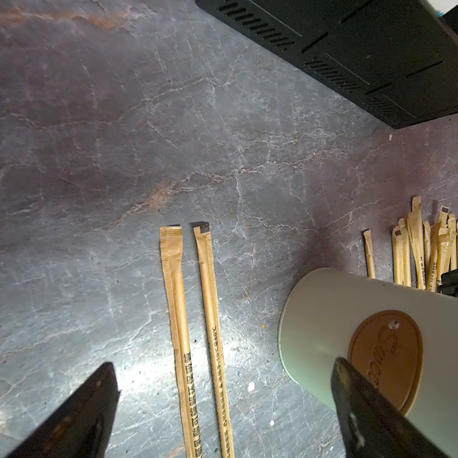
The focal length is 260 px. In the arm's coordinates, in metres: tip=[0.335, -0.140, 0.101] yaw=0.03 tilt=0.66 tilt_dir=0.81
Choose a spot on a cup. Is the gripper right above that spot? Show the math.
Cup: pixel (455, 356)
Where the gripper would land: (160, 304)
Error right in the image ≈ 0.118 m
Error up in the image ≈ -0.012 m
Image right, in the arm's axes = (cos(yaw), sin(yaw)) = (cos(0.03), sin(0.03)) = (1.000, 0.030)
Image up, in the arm's axes = (-sin(yaw), cos(yaw)) = (-0.030, 1.000)
Move = error right × image right + error up × image up = 0.118 × (1.000, 0.030) + (-0.012) × (-0.030, 1.000) = (0.118, -0.008) m
New position = tip + move = (0.335, -0.140) + (0.118, -0.008) = (0.453, -0.148) m
Distance to move = √(0.118² + (-0.008)²) = 0.118 m
Lined up (within 0.02 m)? 0.118 ≥ 0.02, so no
